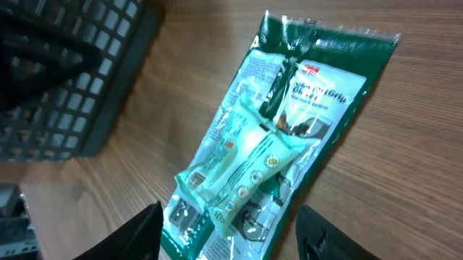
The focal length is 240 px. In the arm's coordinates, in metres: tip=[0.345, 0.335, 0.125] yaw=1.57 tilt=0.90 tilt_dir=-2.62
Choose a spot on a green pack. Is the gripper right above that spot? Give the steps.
Green pack: pixel (331, 61)
Where the gripper would land: (312, 210)
Error right in the image ≈ 0.034 m
Error up in the image ≈ 0.133 m
Image right, in the arm's axes = (cos(yaw), sin(yaw)) = (cos(1.57), sin(1.57)) = (0.001, 1.000)
Image up, in the arm's axes = (-sin(yaw), cos(yaw)) = (-1.000, 0.001)
Move = error right * image right + error up * image up = 0.034 * (0.001, 1.000) + 0.133 * (-1.000, 0.001) = (-0.133, 0.034) m
Goal = tip + move = (0.345, 0.335) + (-0.133, 0.034) = (0.212, 0.369) m
Length of the move = sqrt((-0.133)^2 + 0.034^2) = 0.137 m
Lined up (within 0.02 m)? 0.137 >= 0.02, so no
